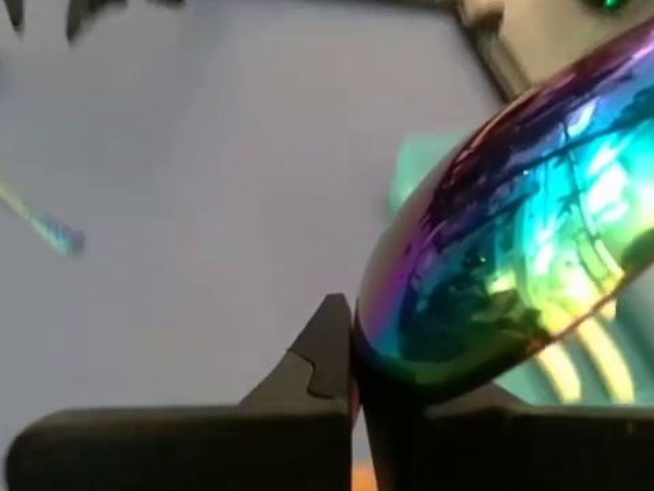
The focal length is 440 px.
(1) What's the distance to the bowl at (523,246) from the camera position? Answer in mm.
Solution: 64 millimetres
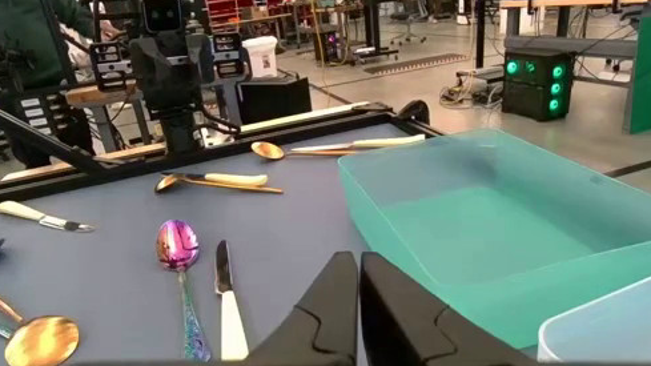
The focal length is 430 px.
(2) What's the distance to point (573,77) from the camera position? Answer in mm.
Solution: 3096 millimetres
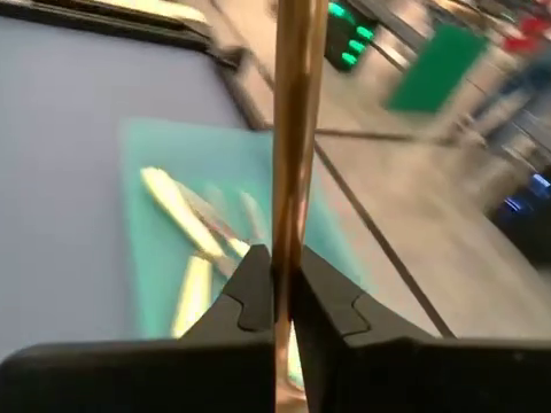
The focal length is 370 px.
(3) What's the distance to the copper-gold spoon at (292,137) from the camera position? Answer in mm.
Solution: 74 millimetres
